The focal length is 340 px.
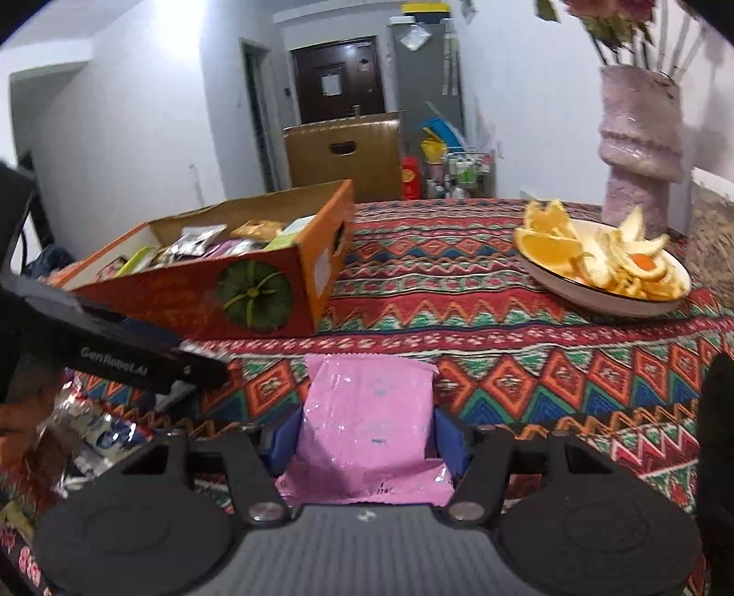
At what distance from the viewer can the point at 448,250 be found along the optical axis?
1.132 feet

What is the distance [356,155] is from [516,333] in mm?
986

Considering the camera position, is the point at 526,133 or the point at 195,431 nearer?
the point at 195,431

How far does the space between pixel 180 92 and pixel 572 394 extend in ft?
10.240

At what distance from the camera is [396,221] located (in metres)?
0.438

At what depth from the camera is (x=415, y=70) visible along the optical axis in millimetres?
2145

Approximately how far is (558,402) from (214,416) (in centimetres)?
19.8

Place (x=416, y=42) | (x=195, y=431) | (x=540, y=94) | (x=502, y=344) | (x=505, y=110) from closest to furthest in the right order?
(x=195, y=431) → (x=502, y=344) → (x=540, y=94) → (x=505, y=110) → (x=416, y=42)

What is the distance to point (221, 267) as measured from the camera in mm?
211

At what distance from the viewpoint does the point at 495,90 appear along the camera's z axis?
1.309m

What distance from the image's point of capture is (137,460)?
6.6 cm

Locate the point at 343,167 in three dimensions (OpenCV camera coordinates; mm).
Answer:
(-81, -537, 1028)

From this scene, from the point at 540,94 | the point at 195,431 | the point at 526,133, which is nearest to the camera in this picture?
the point at 195,431

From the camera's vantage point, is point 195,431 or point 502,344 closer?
point 195,431

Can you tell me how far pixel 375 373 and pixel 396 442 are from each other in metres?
0.036

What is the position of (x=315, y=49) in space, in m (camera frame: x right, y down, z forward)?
(-0.690, -3.691, 3.292)

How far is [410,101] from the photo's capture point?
7.609 ft

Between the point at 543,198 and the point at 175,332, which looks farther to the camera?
the point at 543,198

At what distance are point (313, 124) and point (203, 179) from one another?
1924mm

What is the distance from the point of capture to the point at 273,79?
124.08 inches

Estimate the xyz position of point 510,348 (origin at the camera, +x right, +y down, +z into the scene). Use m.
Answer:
(0.091, 0.011, 0.206)

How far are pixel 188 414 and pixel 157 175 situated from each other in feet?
10.331

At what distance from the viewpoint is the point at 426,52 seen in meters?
2.033
